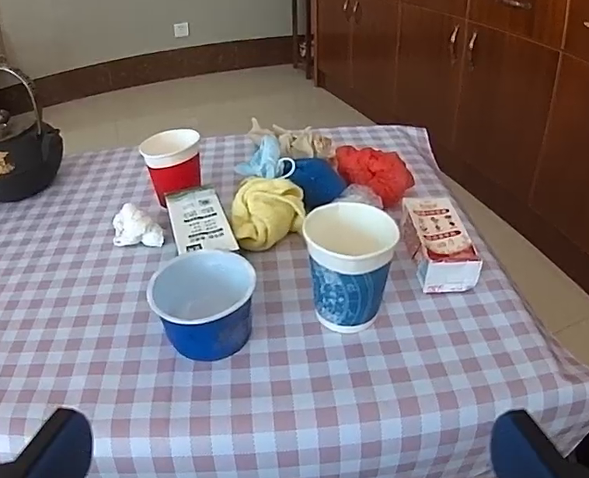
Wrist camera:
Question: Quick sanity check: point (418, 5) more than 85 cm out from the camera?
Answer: Yes

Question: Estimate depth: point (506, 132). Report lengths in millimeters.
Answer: 1235 mm

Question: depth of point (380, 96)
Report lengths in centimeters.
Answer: 186.0 cm

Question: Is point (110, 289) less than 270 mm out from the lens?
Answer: No

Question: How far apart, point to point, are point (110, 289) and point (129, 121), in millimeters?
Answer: 1900 mm

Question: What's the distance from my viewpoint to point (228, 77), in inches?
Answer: 103.6 in

